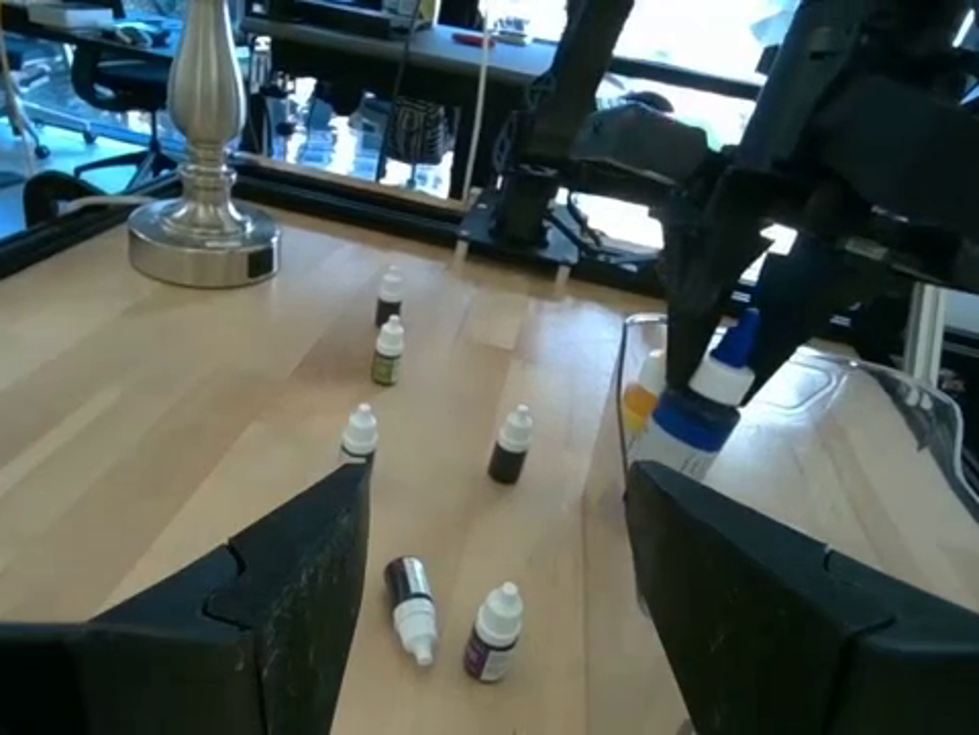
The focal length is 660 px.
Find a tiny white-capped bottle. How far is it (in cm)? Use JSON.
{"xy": [388, 348], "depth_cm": 44.3}
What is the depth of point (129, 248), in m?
0.558
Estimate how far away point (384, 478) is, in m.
0.375
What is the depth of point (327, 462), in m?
0.377
